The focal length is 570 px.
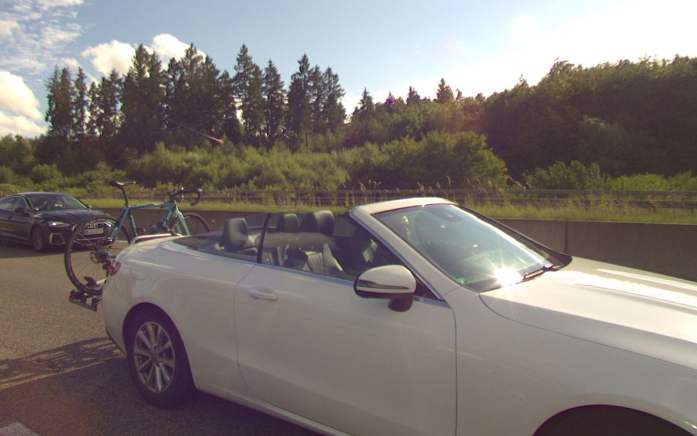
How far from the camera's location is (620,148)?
82.8m

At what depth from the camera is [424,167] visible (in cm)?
3734

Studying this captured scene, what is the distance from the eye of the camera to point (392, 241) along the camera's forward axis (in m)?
4.56

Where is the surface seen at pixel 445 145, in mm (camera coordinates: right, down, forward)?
(6127, -4538, 36716)

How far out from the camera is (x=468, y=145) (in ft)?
121

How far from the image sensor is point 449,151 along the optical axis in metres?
37.7

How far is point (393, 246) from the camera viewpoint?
4.49m

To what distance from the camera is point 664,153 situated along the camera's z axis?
8359 centimetres

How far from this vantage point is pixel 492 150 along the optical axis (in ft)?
125

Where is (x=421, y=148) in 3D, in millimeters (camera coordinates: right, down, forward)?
(4822, -4619, 38485)

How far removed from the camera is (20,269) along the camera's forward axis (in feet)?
33.3
